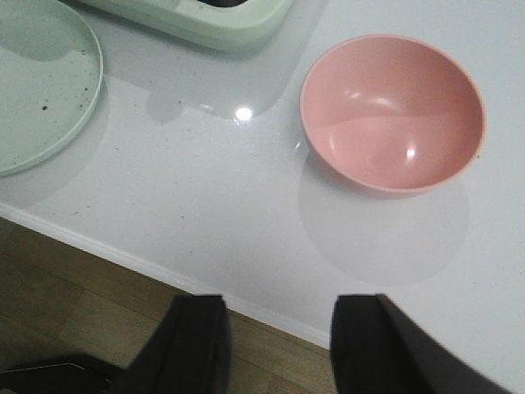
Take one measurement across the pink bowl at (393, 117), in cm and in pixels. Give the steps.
Physical size: about 13.3 cm
Edge pixels: (303, 84), (481, 143)
Apparent size = sqrt((481 - 303)^2 + (143 - 84)^2) = 188 px
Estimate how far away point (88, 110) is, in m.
0.356
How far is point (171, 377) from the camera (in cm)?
8.0
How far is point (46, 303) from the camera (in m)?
1.108
